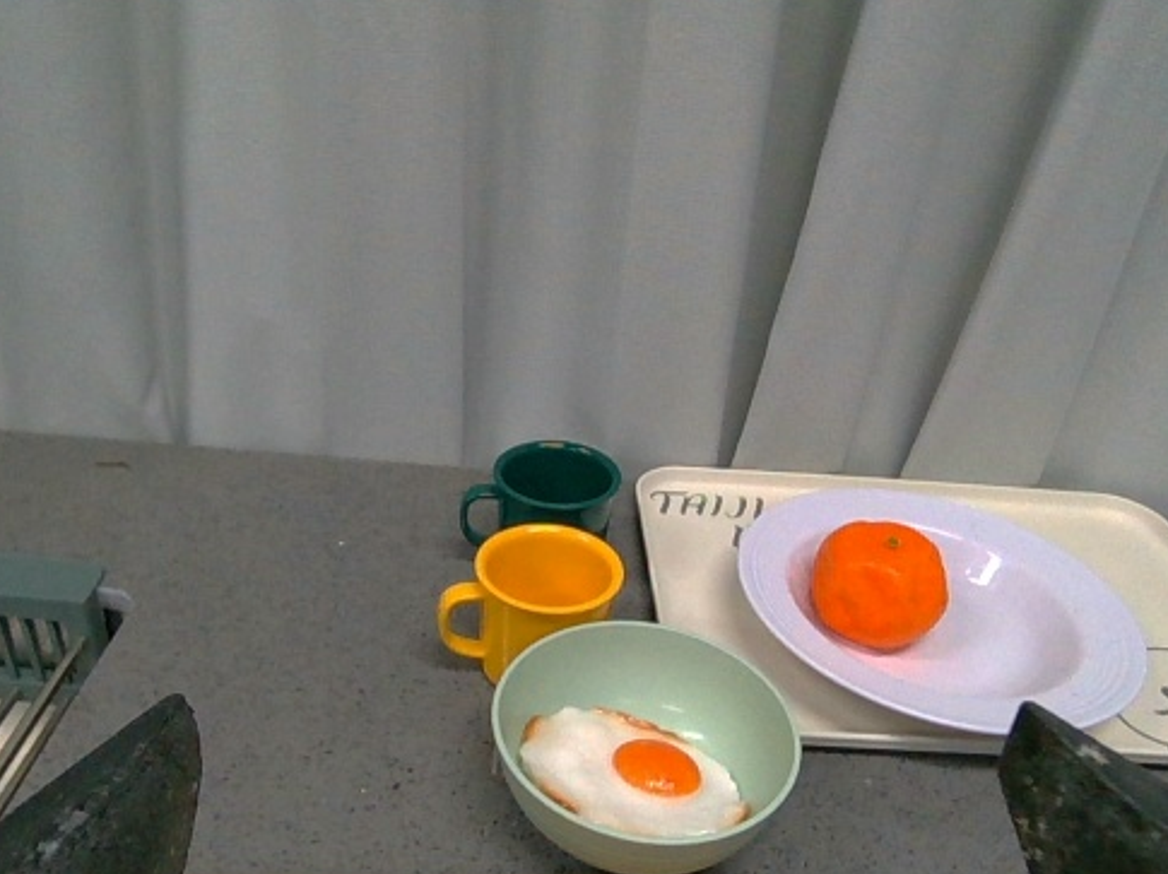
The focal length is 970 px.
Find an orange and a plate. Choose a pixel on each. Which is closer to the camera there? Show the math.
Orange: pixel (877, 576), depth ≈ 52.9 cm
Plate: pixel (1031, 627), depth ≈ 58.4 cm
Comparison: 52.9 < 58.4
Answer: orange
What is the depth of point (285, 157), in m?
0.605
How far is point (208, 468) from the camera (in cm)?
70.4
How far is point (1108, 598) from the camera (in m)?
0.578
